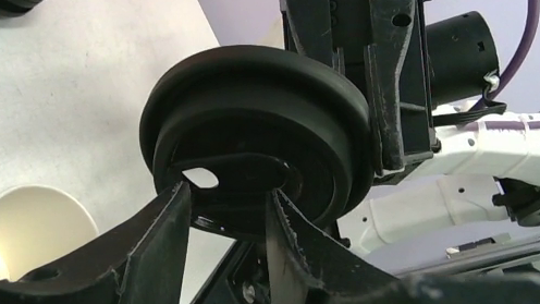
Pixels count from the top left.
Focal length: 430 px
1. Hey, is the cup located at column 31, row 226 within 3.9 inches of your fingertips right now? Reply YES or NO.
NO
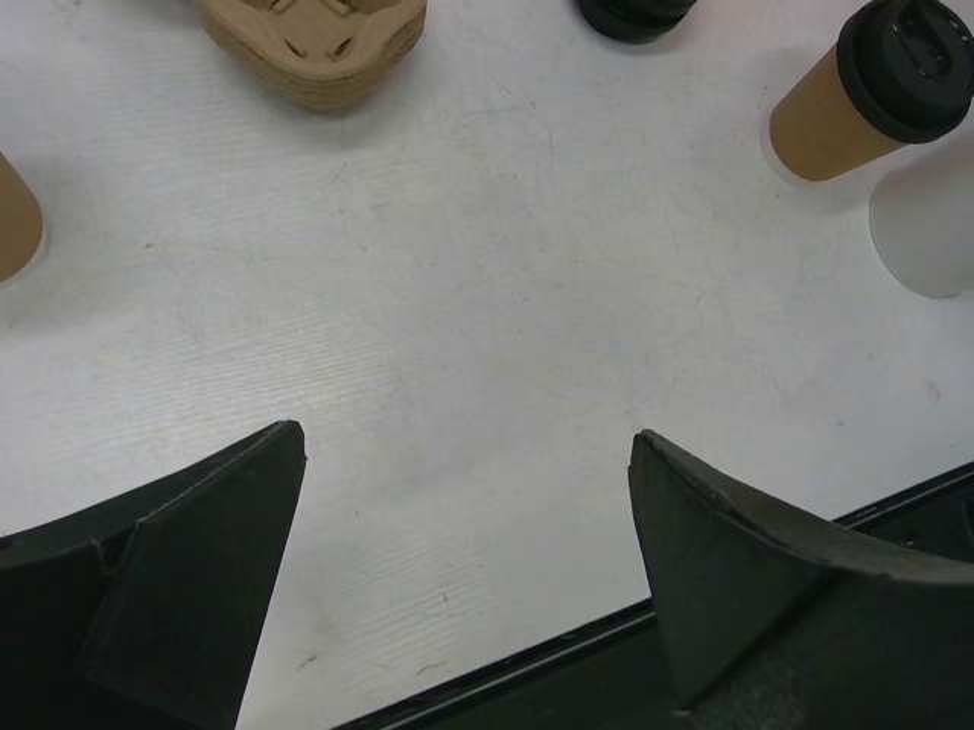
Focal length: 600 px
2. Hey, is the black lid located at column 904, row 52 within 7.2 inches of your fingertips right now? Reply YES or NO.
NO
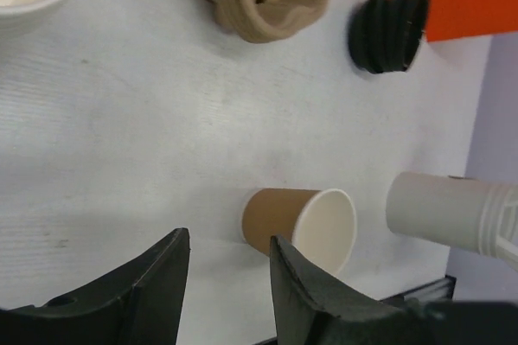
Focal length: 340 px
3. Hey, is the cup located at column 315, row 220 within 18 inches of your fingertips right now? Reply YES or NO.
YES
